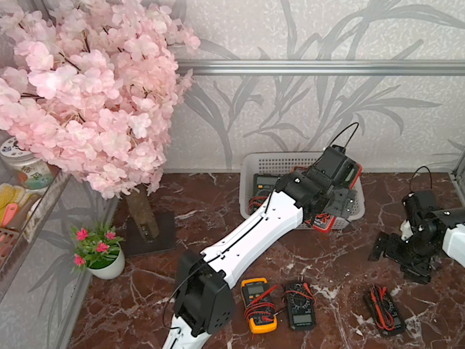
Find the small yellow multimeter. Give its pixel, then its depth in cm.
(261, 312), 87.2 cm
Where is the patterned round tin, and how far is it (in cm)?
(40, 175), 73.6 cm
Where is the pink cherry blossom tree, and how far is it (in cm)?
(94, 80), 53.6 cm
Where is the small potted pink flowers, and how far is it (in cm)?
(98, 250), 87.8 cm
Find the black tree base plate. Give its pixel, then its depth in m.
(134, 240), 1.048 m
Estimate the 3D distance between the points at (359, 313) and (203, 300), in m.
0.515
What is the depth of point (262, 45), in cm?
93.7
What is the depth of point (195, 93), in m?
1.046
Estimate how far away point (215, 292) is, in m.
0.517
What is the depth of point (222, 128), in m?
1.141
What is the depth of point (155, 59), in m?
0.700
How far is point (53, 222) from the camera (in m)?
0.937
